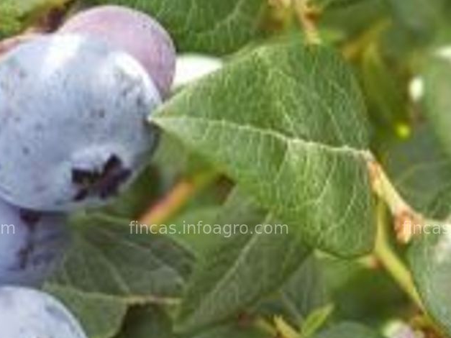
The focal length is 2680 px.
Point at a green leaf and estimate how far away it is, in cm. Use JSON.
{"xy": [288, 139], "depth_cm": 21.8}
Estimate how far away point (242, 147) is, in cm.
21.1
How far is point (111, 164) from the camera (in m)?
0.209
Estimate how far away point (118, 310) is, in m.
0.254
